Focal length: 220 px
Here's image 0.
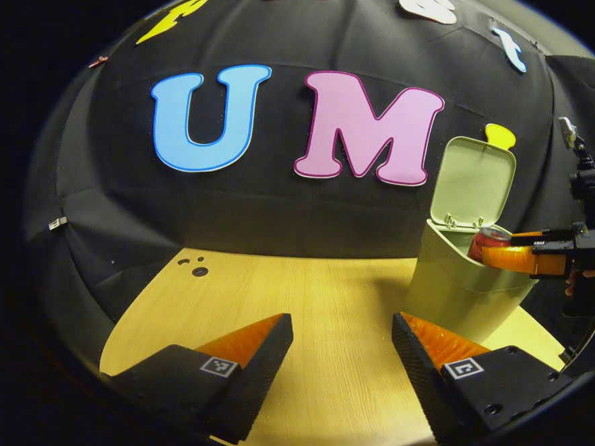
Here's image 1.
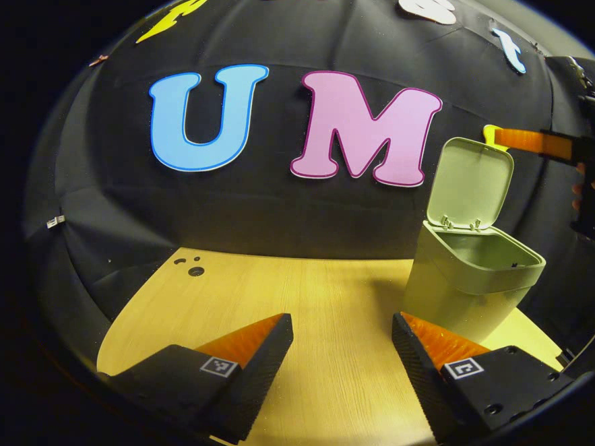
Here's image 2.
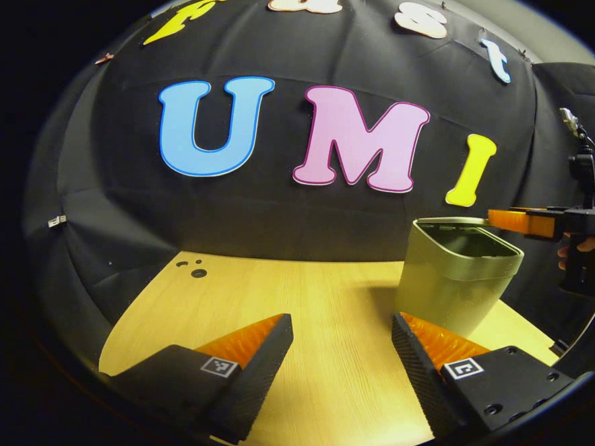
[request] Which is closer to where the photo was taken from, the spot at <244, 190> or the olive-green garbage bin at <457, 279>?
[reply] The olive-green garbage bin at <457, 279>
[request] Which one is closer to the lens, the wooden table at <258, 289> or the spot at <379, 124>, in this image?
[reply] The spot at <379, 124>
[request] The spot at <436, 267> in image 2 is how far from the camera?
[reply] 0.289 metres
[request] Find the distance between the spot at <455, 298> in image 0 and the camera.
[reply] 0.234 metres
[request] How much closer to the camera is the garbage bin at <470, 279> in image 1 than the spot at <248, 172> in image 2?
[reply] 0.336 metres
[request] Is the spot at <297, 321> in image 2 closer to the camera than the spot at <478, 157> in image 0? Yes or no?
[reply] No
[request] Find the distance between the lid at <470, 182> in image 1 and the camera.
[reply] 0.313 metres
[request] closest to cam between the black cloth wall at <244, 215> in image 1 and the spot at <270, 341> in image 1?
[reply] The spot at <270, 341> in image 1
